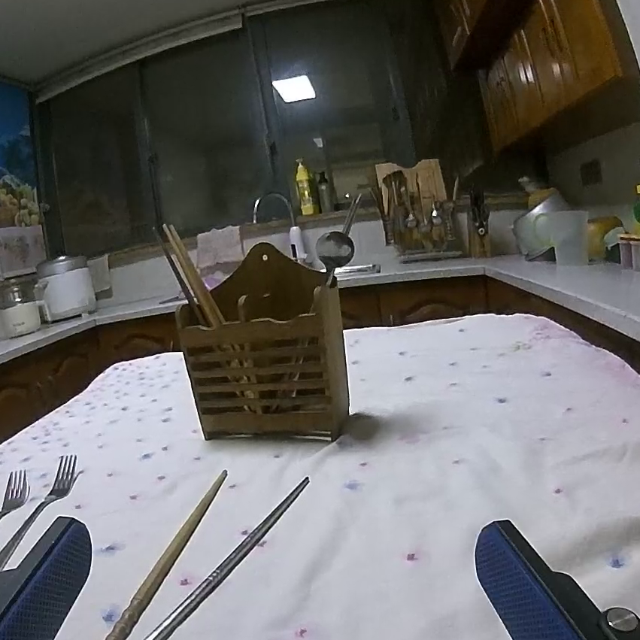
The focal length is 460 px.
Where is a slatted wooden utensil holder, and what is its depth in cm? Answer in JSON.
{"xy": [268, 371], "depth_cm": 42.1}
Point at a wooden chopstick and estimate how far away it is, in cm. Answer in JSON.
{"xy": [156, 578], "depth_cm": 25.7}
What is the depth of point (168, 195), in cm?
219.0
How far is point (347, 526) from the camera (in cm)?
28.5
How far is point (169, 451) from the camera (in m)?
0.448
